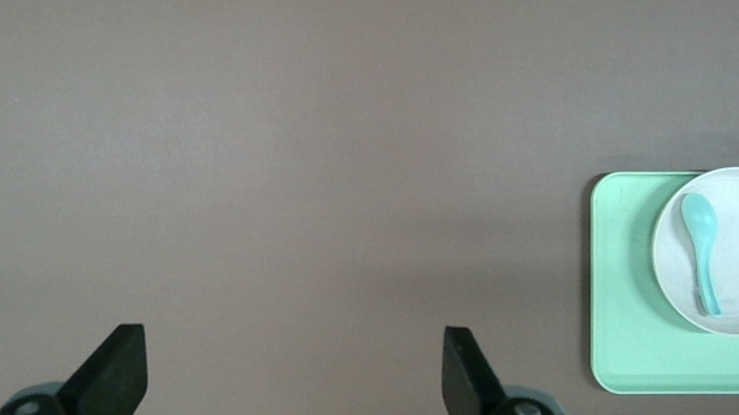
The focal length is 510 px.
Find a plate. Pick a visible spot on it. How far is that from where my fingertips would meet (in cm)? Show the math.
Where the fingertips would meet: pixel (294, 360), depth ≈ 16.4 cm
Plate: pixel (674, 255), depth ≈ 60.6 cm
Ahead = object depth − fingertip depth = 60.6 − 16.4 = 44.2 cm
Right of the fingertips ≈ 43.2 cm
Down from the fingertips ≈ 4.2 cm
Distance = √(ahead² + right² + down²) = √(44.2² + 43.2² + 4.2²) = 61.9 cm
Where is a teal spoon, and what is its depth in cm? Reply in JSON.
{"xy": [696, 209], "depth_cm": 59.4}
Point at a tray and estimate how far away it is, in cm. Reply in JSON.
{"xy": [648, 351], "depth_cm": 61.0}
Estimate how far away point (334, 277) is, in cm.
61.0
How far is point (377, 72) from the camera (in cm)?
61.7
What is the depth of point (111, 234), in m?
0.61
